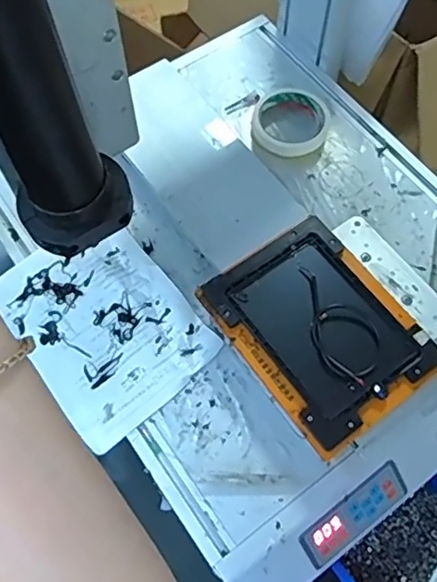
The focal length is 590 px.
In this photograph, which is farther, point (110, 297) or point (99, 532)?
point (110, 297)

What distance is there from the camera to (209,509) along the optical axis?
1.801 feet

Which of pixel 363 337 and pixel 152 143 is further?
pixel 152 143

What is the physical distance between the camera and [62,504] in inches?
8.71

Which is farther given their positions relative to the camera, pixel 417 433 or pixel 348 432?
pixel 417 433

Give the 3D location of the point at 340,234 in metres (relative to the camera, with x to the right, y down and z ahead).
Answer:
(0.129, -0.059, 0.617)

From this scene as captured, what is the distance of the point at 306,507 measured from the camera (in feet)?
1.806

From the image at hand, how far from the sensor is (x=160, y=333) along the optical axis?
610mm

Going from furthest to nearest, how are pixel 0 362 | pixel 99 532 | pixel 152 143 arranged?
pixel 152 143
pixel 99 532
pixel 0 362

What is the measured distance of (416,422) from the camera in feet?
1.920

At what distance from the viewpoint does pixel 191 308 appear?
2.048 ft

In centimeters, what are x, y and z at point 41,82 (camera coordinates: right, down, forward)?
(-9.6, -11.3, 31.4)

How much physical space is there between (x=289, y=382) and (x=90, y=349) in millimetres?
210

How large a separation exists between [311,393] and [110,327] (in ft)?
0.723

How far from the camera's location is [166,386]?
592mm

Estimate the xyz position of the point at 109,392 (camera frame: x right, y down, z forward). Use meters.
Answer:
(-0.108, 0.101, 0.592)

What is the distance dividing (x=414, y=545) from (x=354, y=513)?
0.524 feet

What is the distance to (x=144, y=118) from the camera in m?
0.706

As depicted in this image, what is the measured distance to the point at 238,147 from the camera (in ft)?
2.234

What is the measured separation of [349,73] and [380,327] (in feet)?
1.364

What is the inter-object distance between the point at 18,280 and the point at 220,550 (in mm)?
347

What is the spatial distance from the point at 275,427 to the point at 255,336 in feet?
0.306

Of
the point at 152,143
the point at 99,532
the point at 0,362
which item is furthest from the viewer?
the point at 152,143
